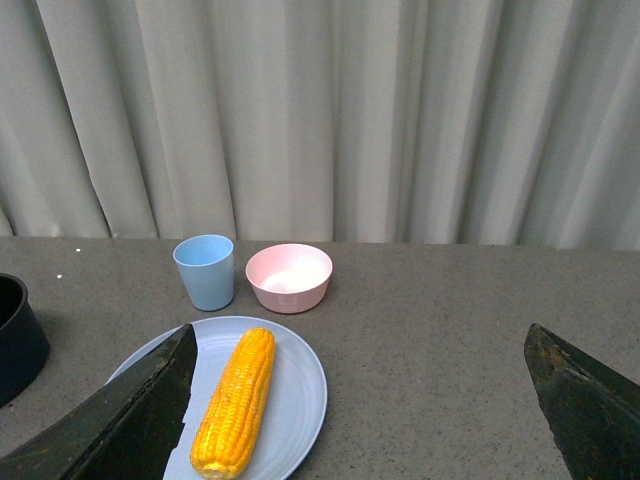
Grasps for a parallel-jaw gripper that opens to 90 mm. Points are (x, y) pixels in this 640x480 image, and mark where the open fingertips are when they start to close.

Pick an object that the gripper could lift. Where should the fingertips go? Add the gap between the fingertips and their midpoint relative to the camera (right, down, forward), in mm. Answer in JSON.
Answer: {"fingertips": [[178, 290], [244, 269]], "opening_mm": 88, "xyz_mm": [-139, 44, 513]}

